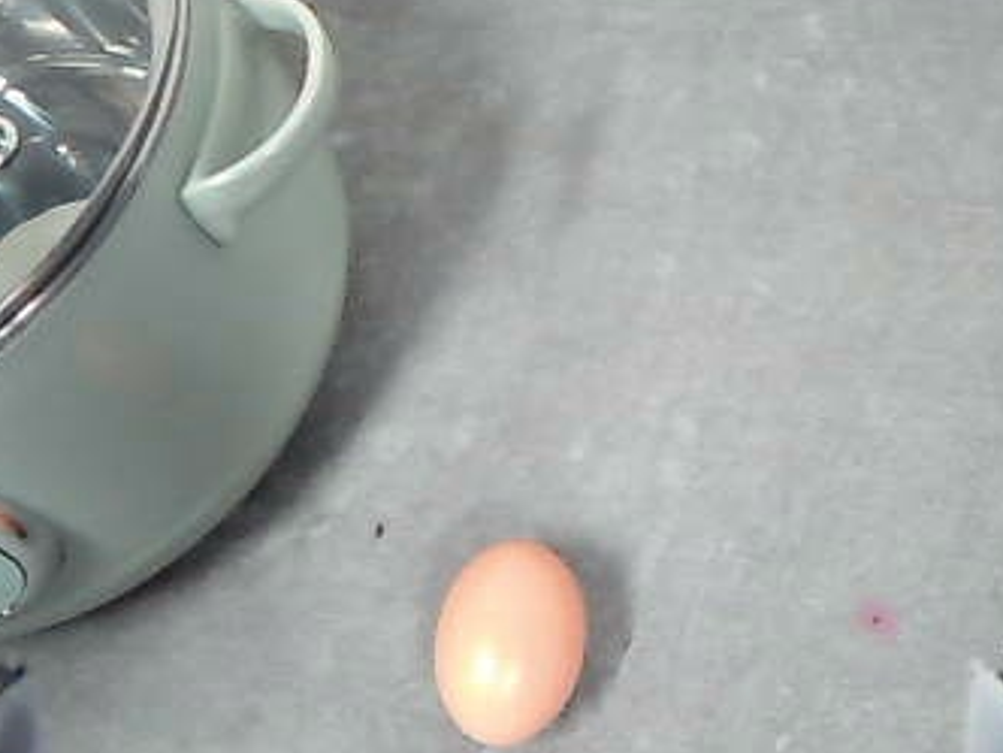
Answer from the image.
1. teleop here, will the egg at (x=515, y=624) fit between the pads at 1 inch open? Format: JSON
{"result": false}
